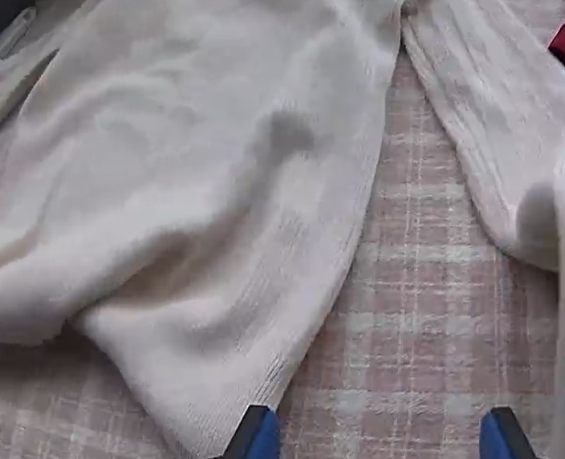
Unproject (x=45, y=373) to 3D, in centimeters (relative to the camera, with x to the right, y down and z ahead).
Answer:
(-13.3, 7.3, 24.1)

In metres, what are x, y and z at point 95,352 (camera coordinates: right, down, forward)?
(-0.099, 0.060, 0.239)

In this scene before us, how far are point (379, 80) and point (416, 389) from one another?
0.185m

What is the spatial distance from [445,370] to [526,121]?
14.8cm

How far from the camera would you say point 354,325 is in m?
0.209

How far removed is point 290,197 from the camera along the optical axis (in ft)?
0.836

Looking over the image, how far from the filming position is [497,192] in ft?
0.740

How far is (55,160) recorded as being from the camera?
0.334 m

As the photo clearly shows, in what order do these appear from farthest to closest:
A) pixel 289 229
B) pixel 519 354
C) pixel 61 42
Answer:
pixel 61 42 > pixel 289 229 > pixel 519 354

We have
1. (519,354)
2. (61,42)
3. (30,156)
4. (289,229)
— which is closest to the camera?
(519,354)

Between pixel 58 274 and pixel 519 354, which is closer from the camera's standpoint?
pixel 519 354

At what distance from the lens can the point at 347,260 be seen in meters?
0.227

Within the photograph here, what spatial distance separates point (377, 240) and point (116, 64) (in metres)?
0.278

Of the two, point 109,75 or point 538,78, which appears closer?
point 538,78

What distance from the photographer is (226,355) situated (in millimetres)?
216

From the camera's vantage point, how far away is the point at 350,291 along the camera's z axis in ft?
0.716

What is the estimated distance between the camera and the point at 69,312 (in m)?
0.238

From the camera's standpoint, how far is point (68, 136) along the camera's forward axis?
13.59 inches

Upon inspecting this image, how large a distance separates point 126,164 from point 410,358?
0.698 feet

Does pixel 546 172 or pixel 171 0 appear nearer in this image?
pixel 546 172

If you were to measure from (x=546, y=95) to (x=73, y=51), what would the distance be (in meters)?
0.397

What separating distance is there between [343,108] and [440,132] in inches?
2.29

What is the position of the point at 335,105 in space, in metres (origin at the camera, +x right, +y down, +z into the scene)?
(0.029, -0.073, 0.284)
